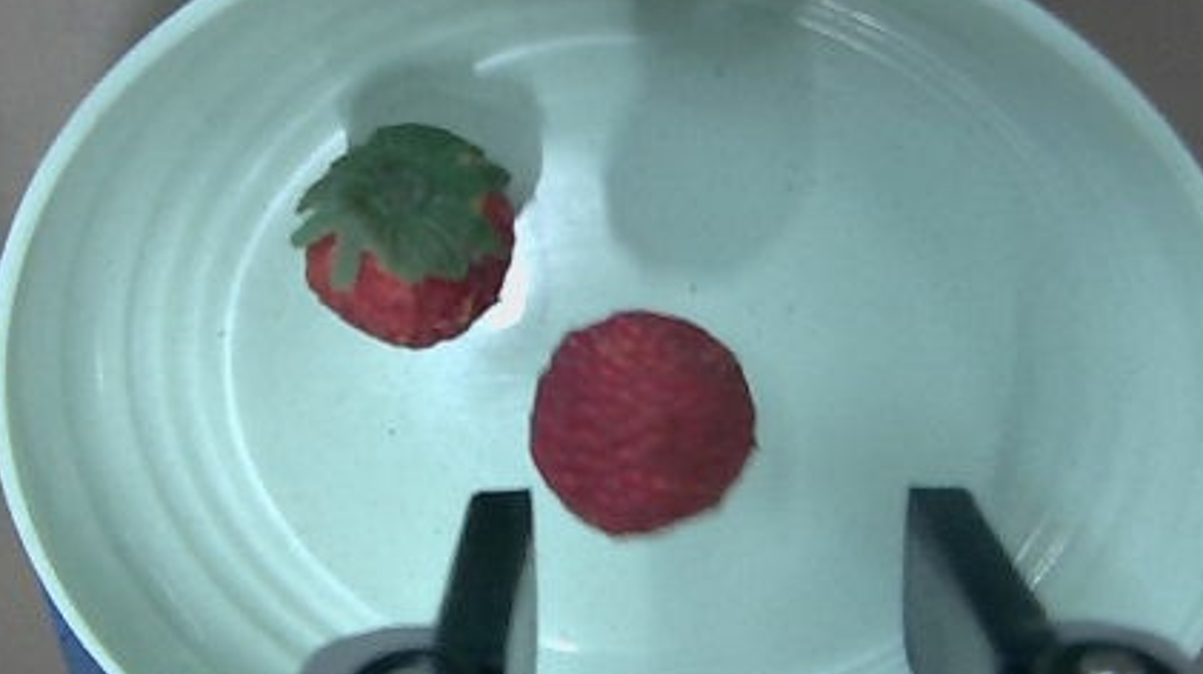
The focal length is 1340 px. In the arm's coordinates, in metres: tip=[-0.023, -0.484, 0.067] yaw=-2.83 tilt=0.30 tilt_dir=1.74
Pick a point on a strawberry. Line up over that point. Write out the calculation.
Strawberry: pixel (641, 421)
Going straight down, the gripper lands at: (724, 372)
Offset right in the image ≈ -0.012 m
Offset up in the image ≈ -0.004 m
Image right, in the arm's axes = (cos(yaw), sin(yaw)) = (cos(-2.83), sin(-2.83)) = (-0.952, -0.307)
Image up, in the arm's axes = (-sin(yaw), cos(yaw)) = (0.307, -0.952)
Move = offset right × image right + offset up × image up = -0.012 × (-0.952, -0.307) + (-0.004) × (0.307, -0.952) = (0.010, 0.007) m
Target = tip + move = (-0.023, -0.484) + (0.010, 0.007) = (-0.013, -0.477) m
Distance to move = √(0.010² + 0.007²) = 0.012 m
Lined up already (within 0.02 m)? 0.012 < 0.02, so yes
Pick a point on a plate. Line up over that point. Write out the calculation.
Plate: pixel (787, 129)
Going straight down, the gripper lands at: (724, 372)
Offset right in the image ≈ 0.009 m
Offset up in the image ≈ 0.029 m
Image right, in the arm's axes = (cos(yaw), sin(yaw)) = (cos(-2.83), sin(-2.83)) = (-0.952, -0.307)
Image up, in the arm's axes = (-sin(yaw), cos(yaw)) = (0.307, -0.952)
Move = offset right × image right + offset up × image up = 0.009 × (-0.952, -0.307) + 0.029 × (0.307, -0.952) = (0.000, -0.030) m
Target = tip + move = (-0.023, -0.484) + (0.000, -0.030) = (-0.023, -0.514) m
Distance to move = √(0.000² + (-0.030)²) = 0.030 m
Lined up already (within 0.02 m)? 0.030 ≥ 0.02, so no
